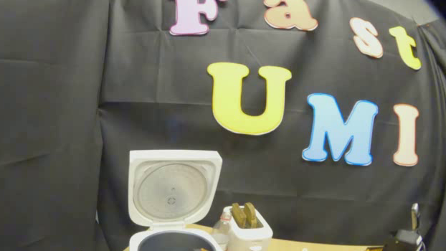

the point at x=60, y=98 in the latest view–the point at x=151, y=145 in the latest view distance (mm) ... 502
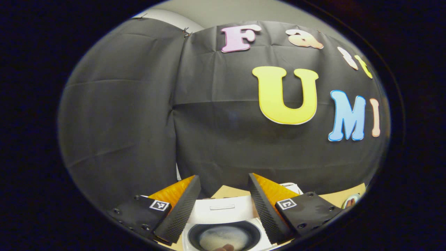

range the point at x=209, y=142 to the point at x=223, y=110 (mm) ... 239
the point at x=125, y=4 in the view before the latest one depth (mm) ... 1154
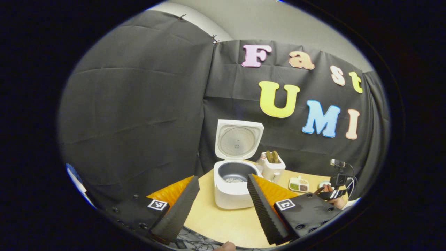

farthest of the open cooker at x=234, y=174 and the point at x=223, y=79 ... point at x=223, y=79
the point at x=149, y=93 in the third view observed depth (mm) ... 611
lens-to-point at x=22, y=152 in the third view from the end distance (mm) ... 586
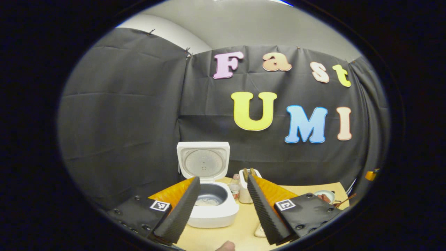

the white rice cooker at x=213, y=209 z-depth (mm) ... 332
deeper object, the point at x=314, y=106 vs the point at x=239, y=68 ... point at x=239, y=68
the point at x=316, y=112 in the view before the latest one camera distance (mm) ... 723
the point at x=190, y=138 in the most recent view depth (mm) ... 1051
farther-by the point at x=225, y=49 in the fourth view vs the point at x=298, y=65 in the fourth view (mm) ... 297
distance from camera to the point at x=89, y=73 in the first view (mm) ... 982
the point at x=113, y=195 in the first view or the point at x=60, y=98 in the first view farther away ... point at x=113, y=195 in the first view
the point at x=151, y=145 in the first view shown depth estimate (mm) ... 1058
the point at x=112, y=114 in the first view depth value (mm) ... 1069
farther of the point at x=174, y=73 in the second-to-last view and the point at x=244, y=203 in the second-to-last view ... point at x=174, y=73 in the second-to-last view
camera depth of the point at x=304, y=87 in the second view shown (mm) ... 430
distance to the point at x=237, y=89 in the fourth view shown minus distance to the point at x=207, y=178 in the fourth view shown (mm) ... 351
